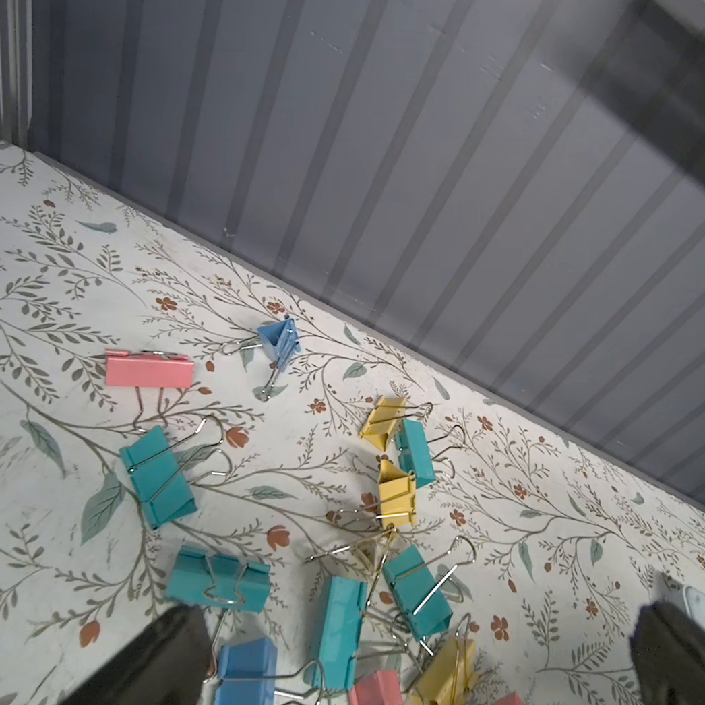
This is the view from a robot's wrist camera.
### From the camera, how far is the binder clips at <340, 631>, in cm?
25.5 centimetres

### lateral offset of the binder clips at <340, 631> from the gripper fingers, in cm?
4.2 centimetres to the left

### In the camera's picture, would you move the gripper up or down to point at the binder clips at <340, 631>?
down

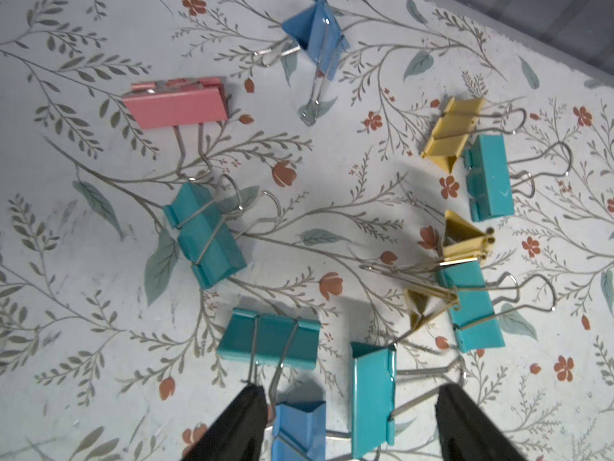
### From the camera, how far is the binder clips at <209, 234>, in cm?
14.6 centimetres

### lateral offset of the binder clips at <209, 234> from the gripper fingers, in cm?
7.3 centimetres to the left

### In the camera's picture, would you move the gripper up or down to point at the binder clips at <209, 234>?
up

